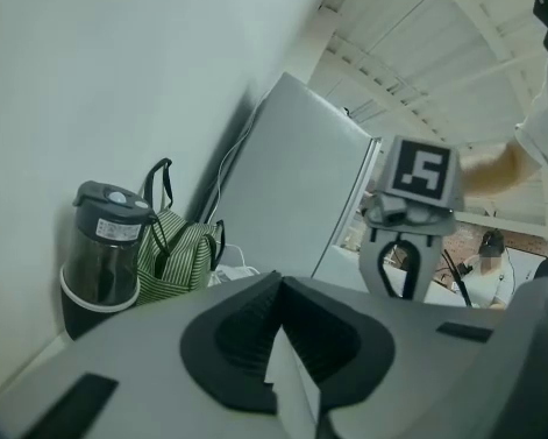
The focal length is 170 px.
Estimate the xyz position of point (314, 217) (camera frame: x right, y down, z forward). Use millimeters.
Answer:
(190, -8, 813)

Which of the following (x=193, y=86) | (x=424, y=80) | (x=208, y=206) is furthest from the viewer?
(x=424, y=80)

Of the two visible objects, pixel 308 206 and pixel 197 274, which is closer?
pixel 197 274

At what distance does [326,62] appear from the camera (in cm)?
176.6

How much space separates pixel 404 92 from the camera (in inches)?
69.44

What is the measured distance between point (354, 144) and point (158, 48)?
0.84 metres

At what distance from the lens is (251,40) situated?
39.5 cm

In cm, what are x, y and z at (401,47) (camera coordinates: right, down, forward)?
(146.2, -186.5, 110.2)

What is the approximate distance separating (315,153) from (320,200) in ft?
0.73

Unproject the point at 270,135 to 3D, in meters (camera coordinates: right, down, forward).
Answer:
(-0.016, -0.332, 0.645)

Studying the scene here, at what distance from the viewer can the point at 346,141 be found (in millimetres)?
746

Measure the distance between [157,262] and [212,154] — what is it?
540 millimetres

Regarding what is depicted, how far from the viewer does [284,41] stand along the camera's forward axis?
0.74 metres

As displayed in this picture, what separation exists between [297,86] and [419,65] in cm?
213.4

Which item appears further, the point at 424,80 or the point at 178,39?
the point at 424,80

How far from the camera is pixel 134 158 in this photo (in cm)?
25.2

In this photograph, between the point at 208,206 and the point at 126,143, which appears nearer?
the point at 126,143

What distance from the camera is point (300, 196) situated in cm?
76.2

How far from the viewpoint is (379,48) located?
127.9 cm

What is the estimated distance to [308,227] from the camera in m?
0.82

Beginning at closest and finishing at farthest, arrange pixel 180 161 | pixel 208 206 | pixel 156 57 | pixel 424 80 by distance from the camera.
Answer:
1. pixel 156 57
2. pixel 180 161
3. pixel 208 206
4. pixel 424 80

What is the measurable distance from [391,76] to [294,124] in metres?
2.35

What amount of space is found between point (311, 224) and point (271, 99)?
57.7 cm
